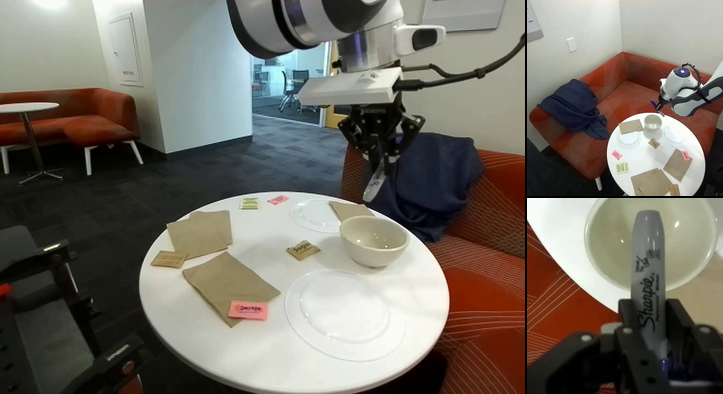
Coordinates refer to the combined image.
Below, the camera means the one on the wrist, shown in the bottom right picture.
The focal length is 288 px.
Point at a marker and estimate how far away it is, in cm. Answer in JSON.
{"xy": [648, 250], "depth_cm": 16.6}
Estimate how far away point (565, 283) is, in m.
0.706
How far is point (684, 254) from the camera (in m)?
0.317
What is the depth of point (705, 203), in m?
0.258
